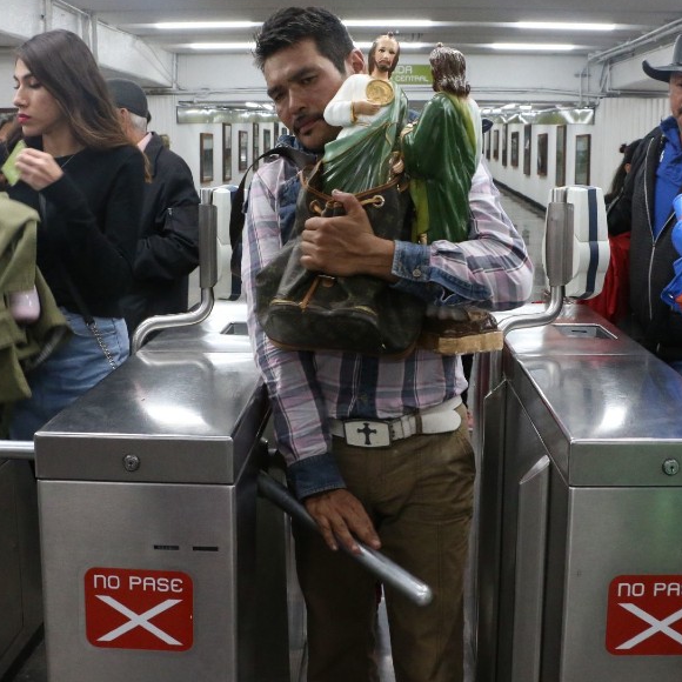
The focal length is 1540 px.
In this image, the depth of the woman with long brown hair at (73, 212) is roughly three hundred three centimetres.
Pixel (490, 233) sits two hundred fifty-five centimetres from the camera.
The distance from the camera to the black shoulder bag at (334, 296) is two hundred forty-seven centimetres.
